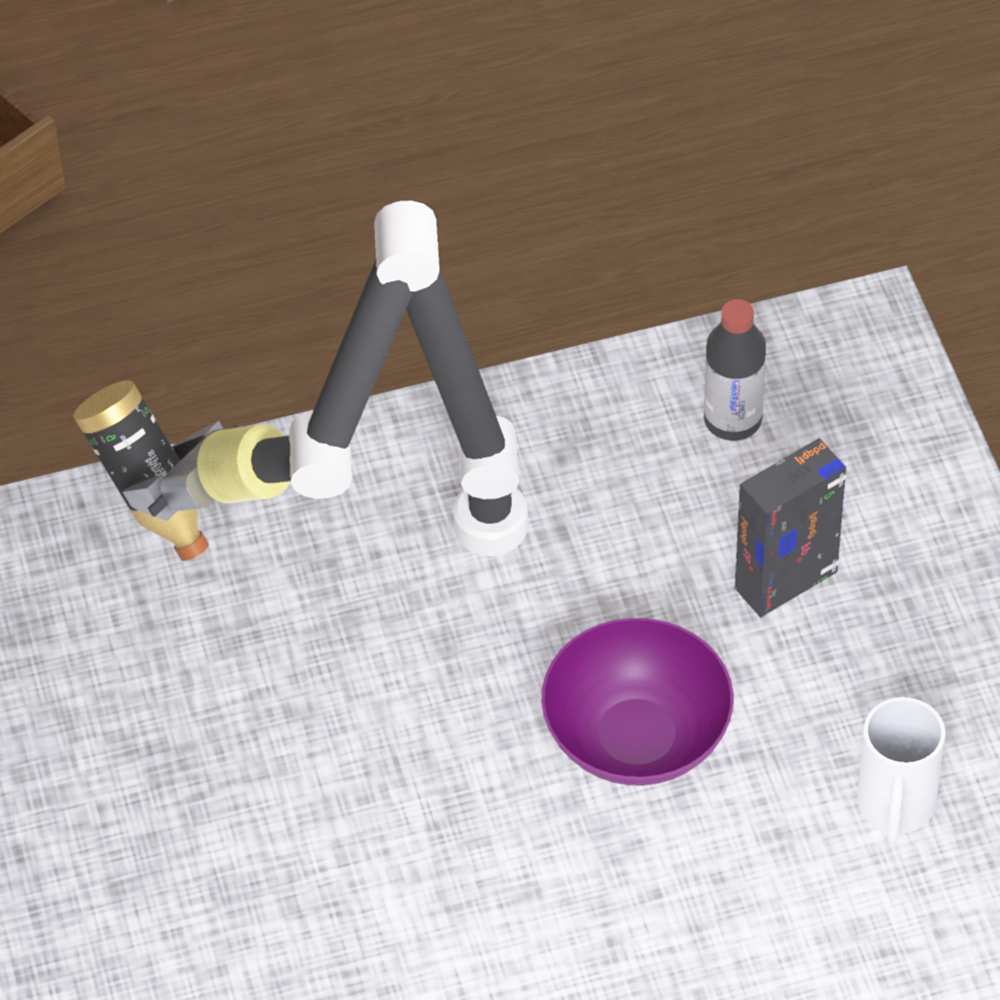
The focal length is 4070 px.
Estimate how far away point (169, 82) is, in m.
5.277
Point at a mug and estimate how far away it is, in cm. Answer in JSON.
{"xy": [900, 765], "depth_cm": 352.8}
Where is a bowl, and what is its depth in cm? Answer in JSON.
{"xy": [637, 701], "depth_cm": 370.2}
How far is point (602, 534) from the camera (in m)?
3.816
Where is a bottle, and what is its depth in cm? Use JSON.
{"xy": [137, 457], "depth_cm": 368.4}
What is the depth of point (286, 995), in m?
3.537
